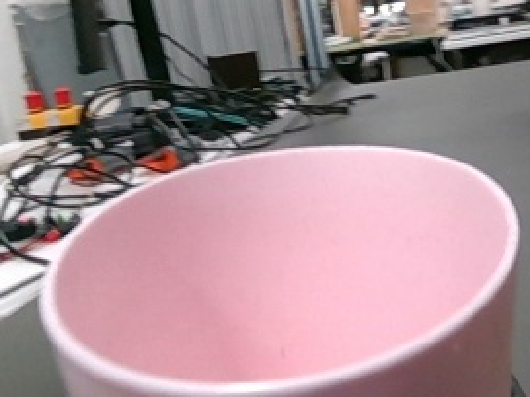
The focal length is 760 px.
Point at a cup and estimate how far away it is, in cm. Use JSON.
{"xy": [281, 325], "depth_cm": 14.7}
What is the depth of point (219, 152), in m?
1.093
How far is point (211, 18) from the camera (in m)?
2.851
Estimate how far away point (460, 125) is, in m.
1.001
